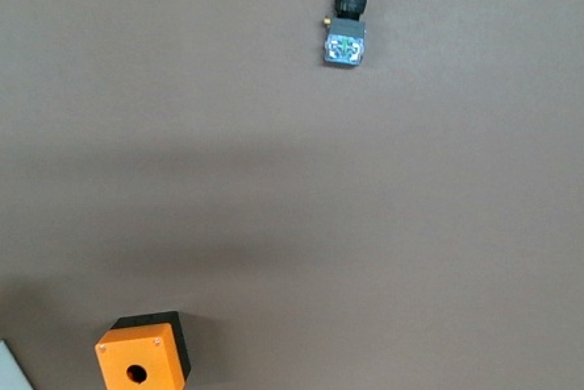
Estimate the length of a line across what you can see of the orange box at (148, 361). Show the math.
Physical size ≈ 9.1 cm
Edge pixels: (100, 369), (187, 355)
Size in the image = √((187 − 100)² + (369 − 355)²) = 88 px
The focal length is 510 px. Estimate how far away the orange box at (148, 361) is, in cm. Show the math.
Distance from the camera = focal length × physical size ÷ size in the image = 510 × 9.1 ÷ 88 = 52.7 cm
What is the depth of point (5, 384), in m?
0.564
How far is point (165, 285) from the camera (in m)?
0.566
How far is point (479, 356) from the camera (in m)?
0.579
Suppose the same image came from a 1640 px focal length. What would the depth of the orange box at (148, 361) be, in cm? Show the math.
Distance from the camera = focal length × physical size ÷ size in the image = 1640 × 9.1 ÷ 88 = 169.6 cm
